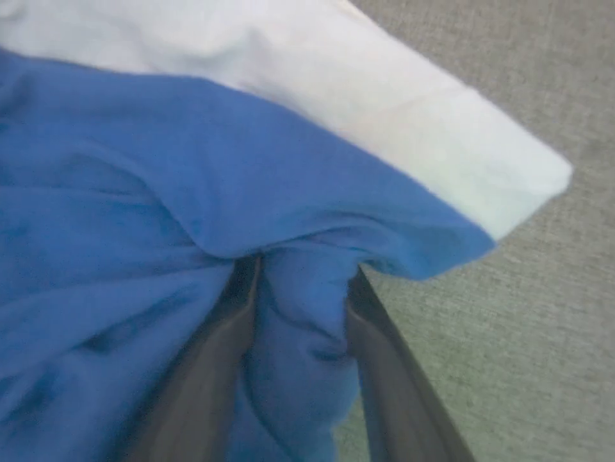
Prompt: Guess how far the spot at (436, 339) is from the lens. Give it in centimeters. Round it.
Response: Close to 9 centimeters.

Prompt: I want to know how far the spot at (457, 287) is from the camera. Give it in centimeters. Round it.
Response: The spot at (457, 287) sits about 10 centimeters away.

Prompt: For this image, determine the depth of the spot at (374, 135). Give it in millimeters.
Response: The depth is 98 millimeters.

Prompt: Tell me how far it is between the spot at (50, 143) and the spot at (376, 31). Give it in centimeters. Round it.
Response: 11 centimeters or so.

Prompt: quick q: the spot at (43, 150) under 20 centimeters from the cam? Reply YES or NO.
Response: YES

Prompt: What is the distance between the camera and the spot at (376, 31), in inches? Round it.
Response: The spot at (376, 31) sits about 4 inches away.

